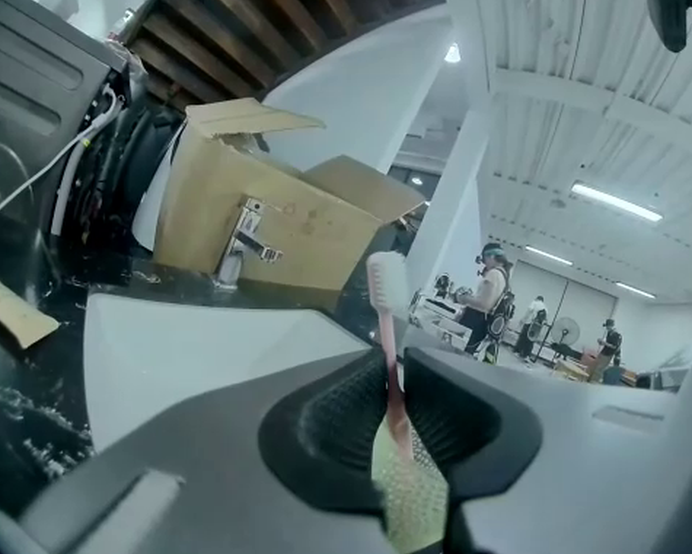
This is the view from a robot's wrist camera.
What is the true 3D distance from the toothbrush seen at x=386, y=277 to the spot at x=214, y=341, in m? 0.249 meters
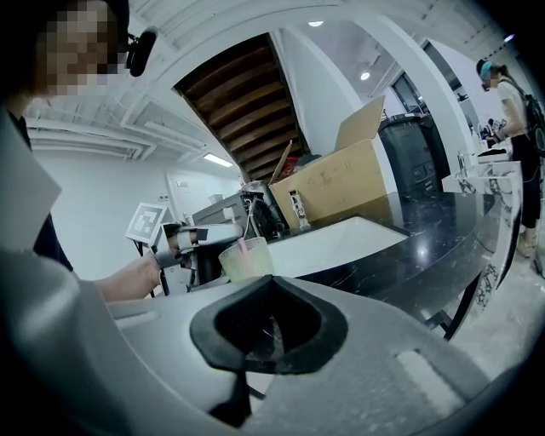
What is the true 3D distance from the spot at x=205, y=138 to the cup seen at x=248, y=263, in m? 2.972 meters
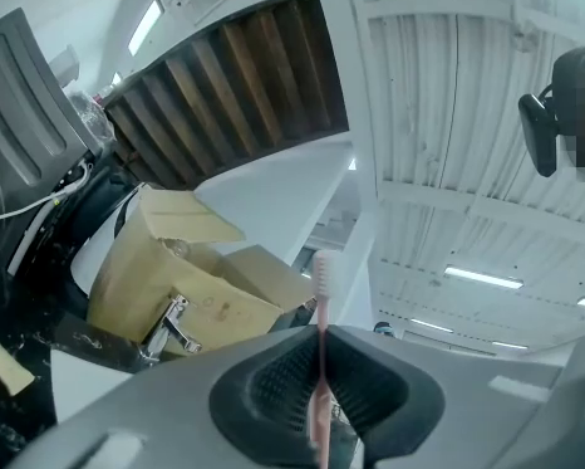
What is the true 3D distance from the spot at x=190, y=111 to the spot at x=296, y=320, in m? 2.126 meters
